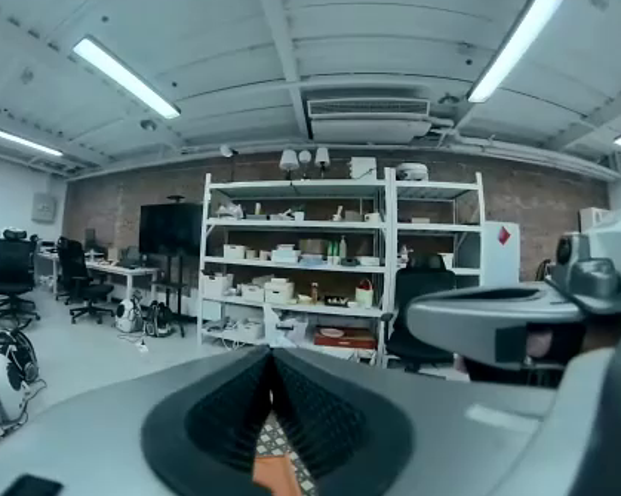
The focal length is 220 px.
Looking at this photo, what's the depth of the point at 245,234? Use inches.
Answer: ~109.7 inches
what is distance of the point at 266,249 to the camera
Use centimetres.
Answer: ~276.3 centimetres
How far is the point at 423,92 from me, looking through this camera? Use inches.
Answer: ~79.8 inches
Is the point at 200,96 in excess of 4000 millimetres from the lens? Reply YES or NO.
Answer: NO
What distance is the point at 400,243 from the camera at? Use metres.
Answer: ~2.633 metres
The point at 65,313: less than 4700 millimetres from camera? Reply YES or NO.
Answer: YES
